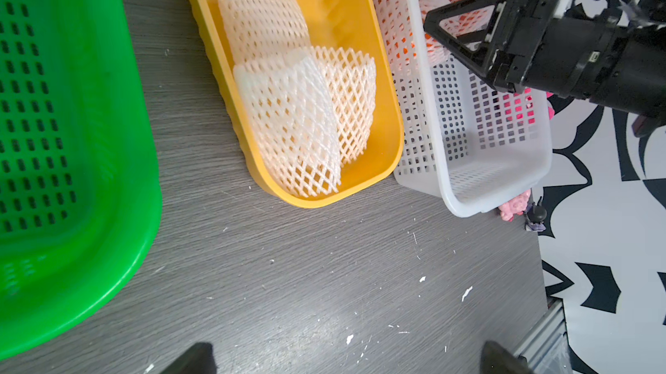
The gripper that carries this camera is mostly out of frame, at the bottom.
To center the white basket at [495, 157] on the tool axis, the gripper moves 24.8 cm right and 4.8 cm down.
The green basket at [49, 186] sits 18.5 cm from the camera.
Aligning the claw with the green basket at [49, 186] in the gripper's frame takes 19.6 cm left and 1.4 cm up.
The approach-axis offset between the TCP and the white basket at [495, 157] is 36.0 cm.
